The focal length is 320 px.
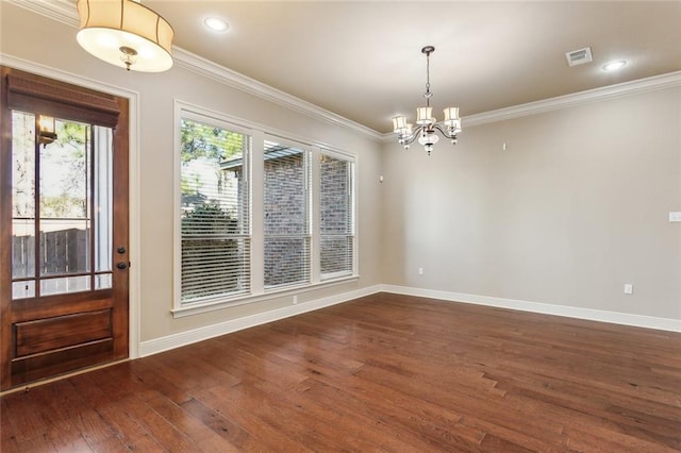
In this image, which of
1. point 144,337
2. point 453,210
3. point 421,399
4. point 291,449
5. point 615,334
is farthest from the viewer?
point 453,210

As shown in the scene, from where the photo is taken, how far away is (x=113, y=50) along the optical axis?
186cm

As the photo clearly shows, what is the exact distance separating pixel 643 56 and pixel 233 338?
17.6 ft

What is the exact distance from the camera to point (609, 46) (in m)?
3.20

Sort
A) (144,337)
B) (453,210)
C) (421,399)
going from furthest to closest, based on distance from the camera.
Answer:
(453,210), (144,337), (421,399)

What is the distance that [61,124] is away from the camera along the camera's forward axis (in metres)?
2.64

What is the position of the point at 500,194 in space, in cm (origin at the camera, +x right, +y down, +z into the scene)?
(253, -51, 510)

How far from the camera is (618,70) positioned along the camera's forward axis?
12.3 feet

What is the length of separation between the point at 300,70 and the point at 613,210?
14.4 ft

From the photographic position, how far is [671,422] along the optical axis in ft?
6.75

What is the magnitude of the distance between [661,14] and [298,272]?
183 inches

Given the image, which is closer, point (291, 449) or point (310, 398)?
point (291, 449)

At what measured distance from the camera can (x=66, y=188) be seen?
2660 millimetres

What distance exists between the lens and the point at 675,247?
3.91 metres

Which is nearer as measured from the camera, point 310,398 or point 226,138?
point 310,398

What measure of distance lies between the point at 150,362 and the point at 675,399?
4.21 meters

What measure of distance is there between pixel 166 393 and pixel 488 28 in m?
4.03

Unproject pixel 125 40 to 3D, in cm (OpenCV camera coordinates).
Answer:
(-116, -100, 173)

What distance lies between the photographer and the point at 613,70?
373cm

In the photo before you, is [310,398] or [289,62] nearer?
[310,398]

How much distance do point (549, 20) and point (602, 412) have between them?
122 inches

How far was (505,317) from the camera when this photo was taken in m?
4.50

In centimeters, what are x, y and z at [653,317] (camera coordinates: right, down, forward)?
(389, 113, 401)
